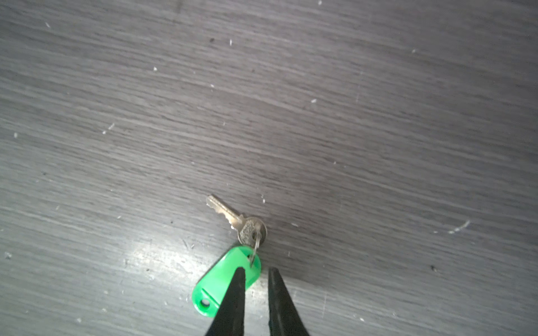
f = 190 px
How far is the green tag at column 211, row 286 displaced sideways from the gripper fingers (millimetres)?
25 millimetres left
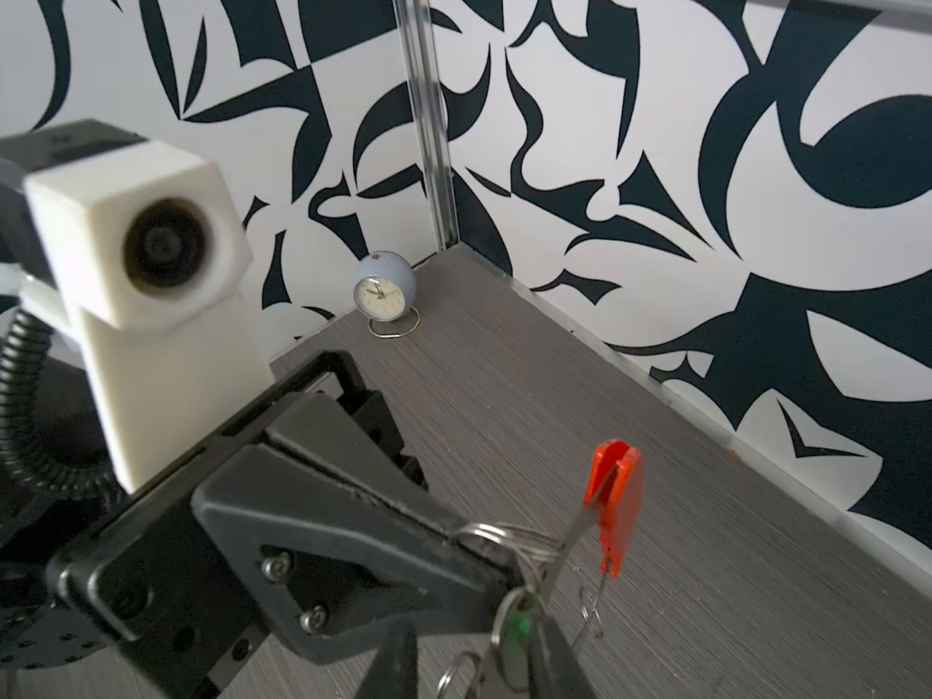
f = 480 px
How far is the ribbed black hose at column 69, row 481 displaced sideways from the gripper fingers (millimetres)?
126 millimetres left
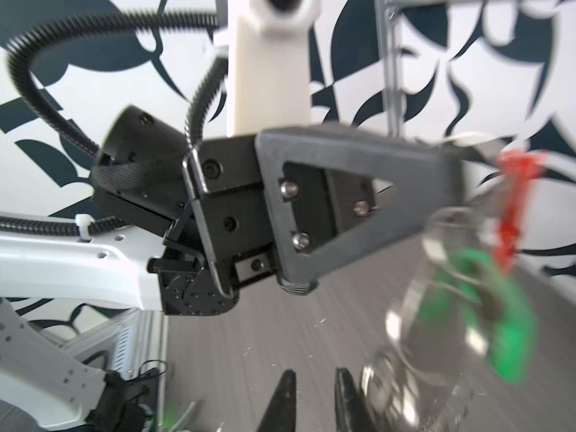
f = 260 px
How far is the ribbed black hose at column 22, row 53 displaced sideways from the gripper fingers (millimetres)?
145 millimetres left
